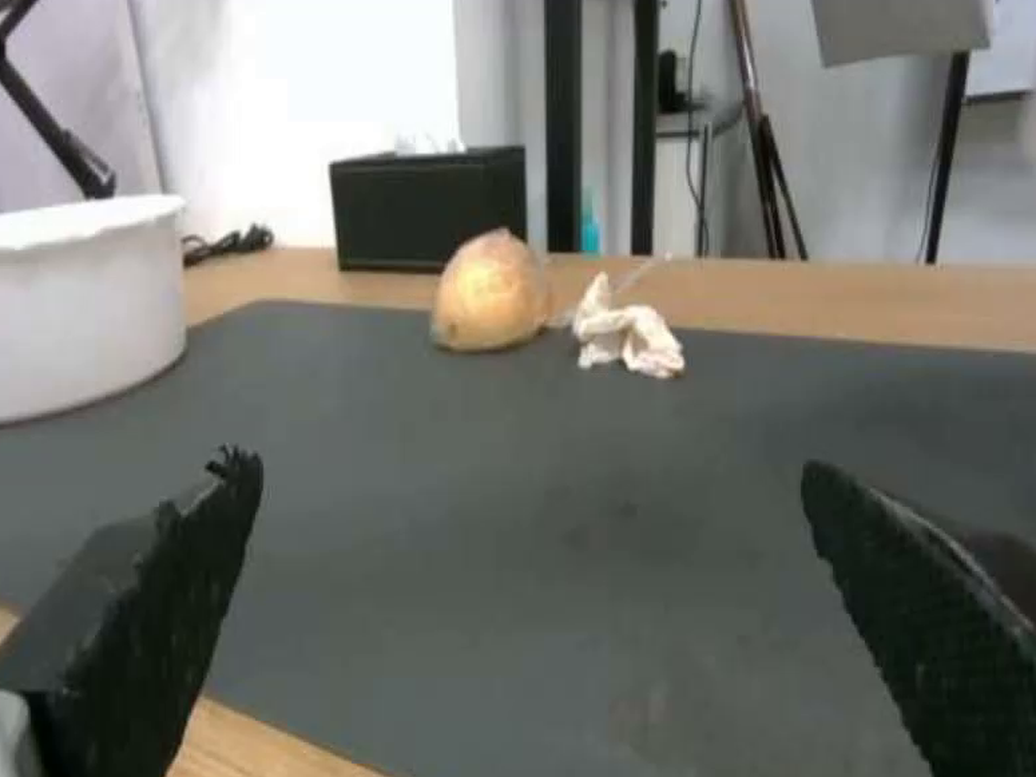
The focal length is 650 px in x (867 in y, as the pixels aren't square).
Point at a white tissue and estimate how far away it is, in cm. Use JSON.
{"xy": [626, 337], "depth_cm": 45.6}
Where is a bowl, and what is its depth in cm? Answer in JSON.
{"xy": [20, 301], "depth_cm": 41.6}
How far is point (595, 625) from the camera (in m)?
0.25
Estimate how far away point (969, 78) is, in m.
2.15
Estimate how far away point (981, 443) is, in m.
0.33
